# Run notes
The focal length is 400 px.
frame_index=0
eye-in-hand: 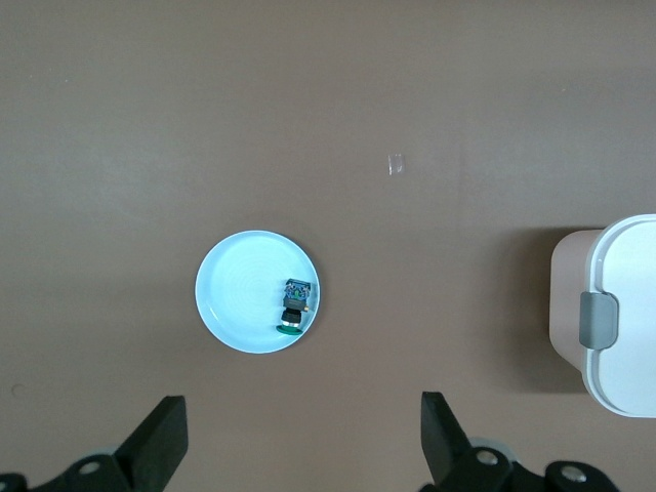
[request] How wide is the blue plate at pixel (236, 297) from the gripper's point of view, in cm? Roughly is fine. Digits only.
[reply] 18
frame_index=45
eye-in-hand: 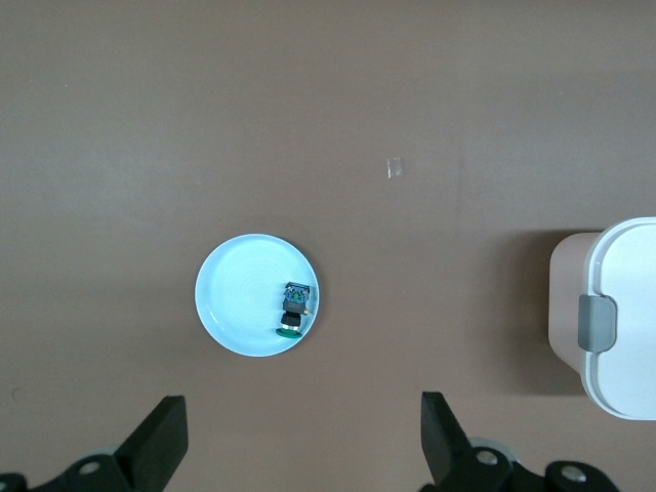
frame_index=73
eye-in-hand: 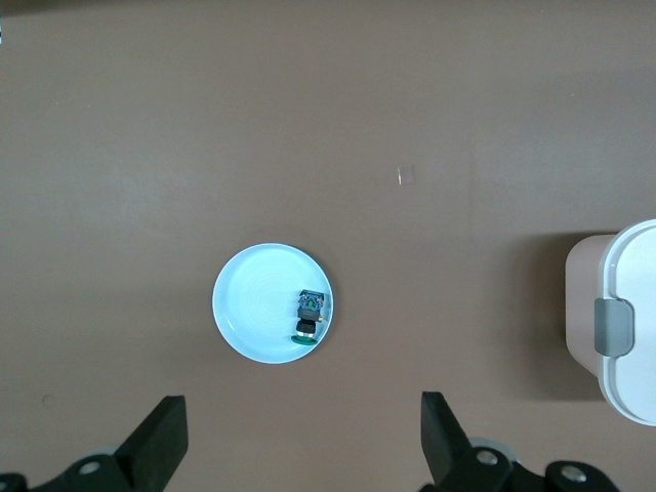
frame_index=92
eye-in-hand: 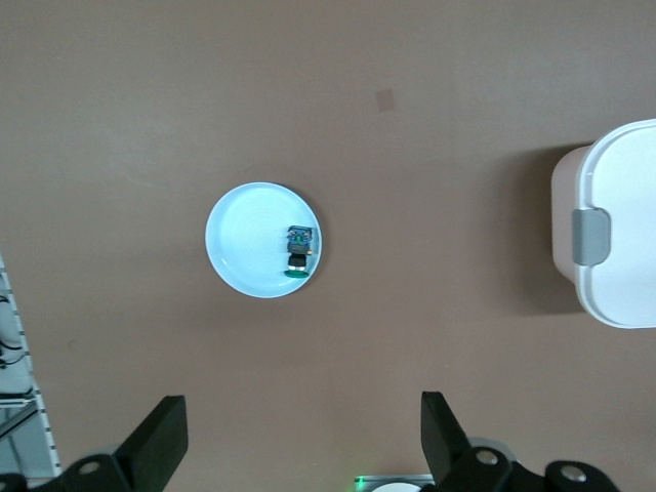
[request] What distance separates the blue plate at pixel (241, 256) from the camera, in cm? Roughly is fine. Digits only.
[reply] 64
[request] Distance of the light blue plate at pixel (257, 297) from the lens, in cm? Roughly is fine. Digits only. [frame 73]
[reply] 61
